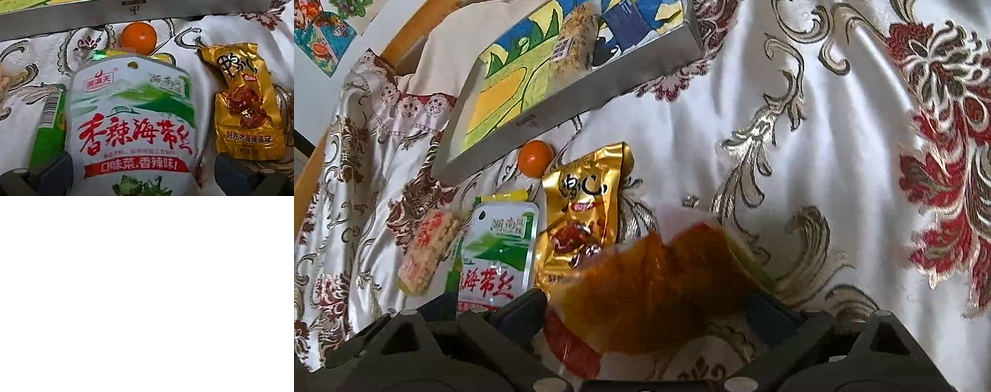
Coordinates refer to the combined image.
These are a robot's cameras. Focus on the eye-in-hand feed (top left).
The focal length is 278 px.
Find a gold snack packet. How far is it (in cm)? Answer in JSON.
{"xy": [247, 103], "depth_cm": 19.6}
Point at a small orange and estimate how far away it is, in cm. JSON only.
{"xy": [138, 37], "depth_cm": 24.7}
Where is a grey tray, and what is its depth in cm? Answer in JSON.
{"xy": [119, 9], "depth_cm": 26.8}
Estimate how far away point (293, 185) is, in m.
0.086
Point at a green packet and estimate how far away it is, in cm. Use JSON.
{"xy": [50, 129], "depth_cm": 16.8}
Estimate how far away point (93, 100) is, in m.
0.172
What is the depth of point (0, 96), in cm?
20.1
